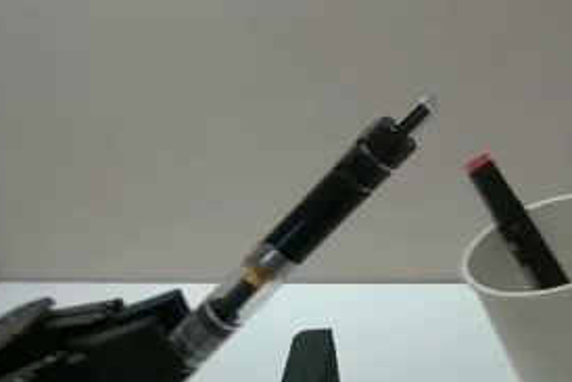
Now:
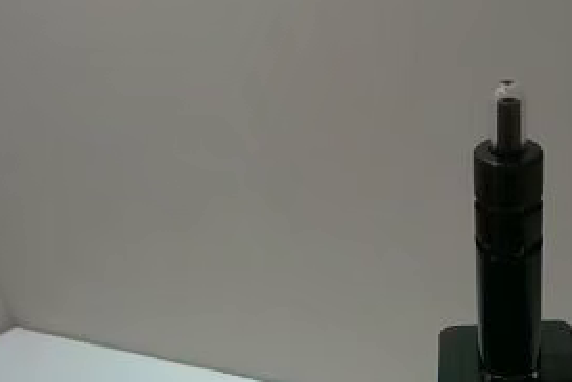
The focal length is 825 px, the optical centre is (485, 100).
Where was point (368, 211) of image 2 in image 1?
[328, 106]
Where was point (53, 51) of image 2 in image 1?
[15, 4]
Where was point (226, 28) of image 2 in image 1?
out of view
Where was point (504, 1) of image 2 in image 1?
out of view
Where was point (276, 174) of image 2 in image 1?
[241, 86]
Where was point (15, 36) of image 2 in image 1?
out of view
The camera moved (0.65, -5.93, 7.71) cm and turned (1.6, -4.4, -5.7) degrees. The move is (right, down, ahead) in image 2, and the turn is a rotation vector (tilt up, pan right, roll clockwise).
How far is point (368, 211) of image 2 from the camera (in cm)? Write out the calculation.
In image 1: (328, 106)
Lens distortion: small
Without the rotation = (328, 106) rotated by (-1.6, 4.4, 5.7) degrees = (392, 116)
Parallax in y = 116 - 211 = -95 px
Pixels from centre = 116 - 100 = 16 px
Depth = (focal length × move down - pixels from centre × move ahead) / parallax = (825 × (-5.93) - 16 × 7.71) / (-95) = (-4892.25 - 123.36) / (-95) = -5015.61 / (-95) = 52.8 cm
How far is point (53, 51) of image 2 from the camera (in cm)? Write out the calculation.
In image 1: (15, 4)
Lens distortion: small
Without the rotation = (15, 4) rotated by (-1.6, 4.4, 5.7) degrees = (107, -11)
Parallax in y = -11 - 51 = -62 px
Pixels from centre = -11 - 100 = -111 px
Depth = (focal length × move down - pixels from centre × move ahead) / parallax = (825 × (-5.93) - (-111) × 7.71) / (-62) = (-4892.25 - (-855.81)) / (-62) = -4036.44 / (-62) = 65.1 cm
